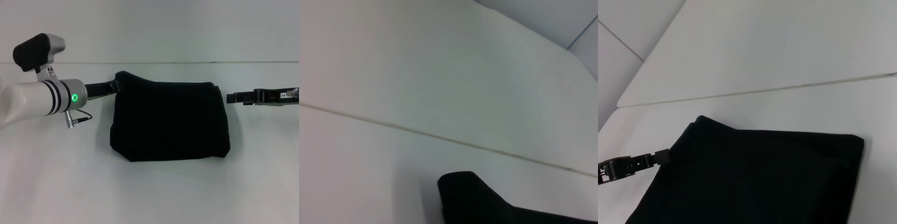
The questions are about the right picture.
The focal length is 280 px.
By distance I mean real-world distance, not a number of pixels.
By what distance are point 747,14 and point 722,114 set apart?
29.6cm

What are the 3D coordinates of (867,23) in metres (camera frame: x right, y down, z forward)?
(0.168, -0.128, 0.408)

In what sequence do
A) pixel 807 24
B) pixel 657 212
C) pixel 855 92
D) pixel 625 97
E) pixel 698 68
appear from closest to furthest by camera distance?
pixel 855 92 < pixel 657 212 < pixel 807 24 < pixel 698 68 < pixel 625 97

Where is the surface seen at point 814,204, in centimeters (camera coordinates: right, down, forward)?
(6.4, 9.1, 28.5)

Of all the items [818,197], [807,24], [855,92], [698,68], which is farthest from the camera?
[698,68]

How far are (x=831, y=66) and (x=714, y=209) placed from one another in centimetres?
24.7

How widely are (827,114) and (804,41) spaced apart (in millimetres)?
171

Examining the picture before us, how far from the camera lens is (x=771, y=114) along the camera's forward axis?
15.95 inches

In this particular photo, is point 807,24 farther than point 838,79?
Yes

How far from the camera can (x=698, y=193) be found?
385mm

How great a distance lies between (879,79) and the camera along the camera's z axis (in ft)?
1.108

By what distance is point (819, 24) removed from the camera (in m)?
0.473

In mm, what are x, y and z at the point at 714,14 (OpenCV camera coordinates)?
(-97, -263, 766)

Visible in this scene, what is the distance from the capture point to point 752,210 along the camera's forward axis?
0.321m

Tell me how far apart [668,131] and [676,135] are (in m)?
0.031

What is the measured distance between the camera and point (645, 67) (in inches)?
32.53

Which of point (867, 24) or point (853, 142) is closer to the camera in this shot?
point (853, 142)

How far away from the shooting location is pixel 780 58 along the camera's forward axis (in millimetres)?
475

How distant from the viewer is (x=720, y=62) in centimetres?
58.7

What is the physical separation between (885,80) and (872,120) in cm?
5.7

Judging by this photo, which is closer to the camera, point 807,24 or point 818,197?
point 818,197

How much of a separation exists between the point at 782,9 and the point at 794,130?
31.2 cm

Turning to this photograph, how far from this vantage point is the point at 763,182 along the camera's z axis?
1.105ft
